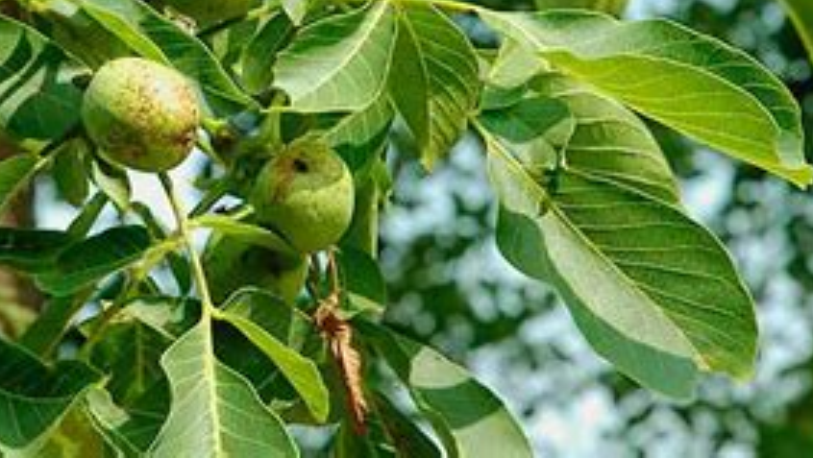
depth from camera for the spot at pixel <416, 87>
About 133.8 centimetres.

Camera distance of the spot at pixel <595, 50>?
About 130.8 centimetres.

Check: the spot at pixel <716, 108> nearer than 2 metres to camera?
Yes.

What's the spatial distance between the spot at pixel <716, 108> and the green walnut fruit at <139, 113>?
About 21.1 centimetres.

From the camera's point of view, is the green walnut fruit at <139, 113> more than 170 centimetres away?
No.

